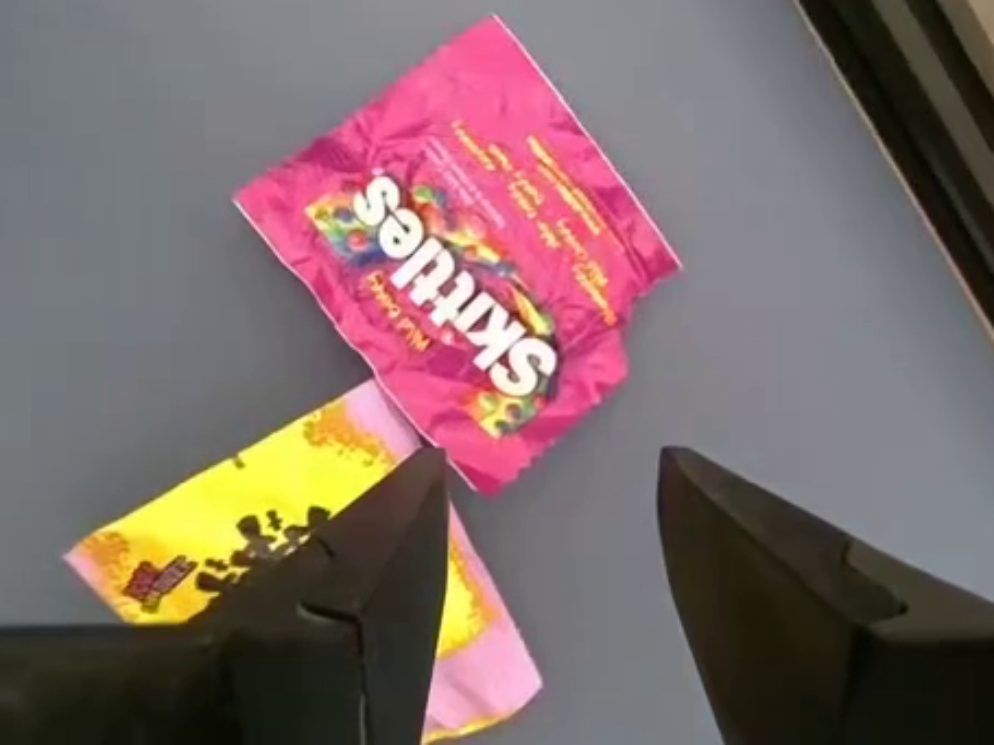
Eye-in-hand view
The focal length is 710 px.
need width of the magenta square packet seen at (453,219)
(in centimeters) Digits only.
7.1

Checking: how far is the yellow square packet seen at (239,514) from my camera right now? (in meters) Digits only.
0.149

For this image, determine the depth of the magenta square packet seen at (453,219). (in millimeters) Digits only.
156

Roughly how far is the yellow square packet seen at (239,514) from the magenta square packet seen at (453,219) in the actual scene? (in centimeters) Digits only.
7.8

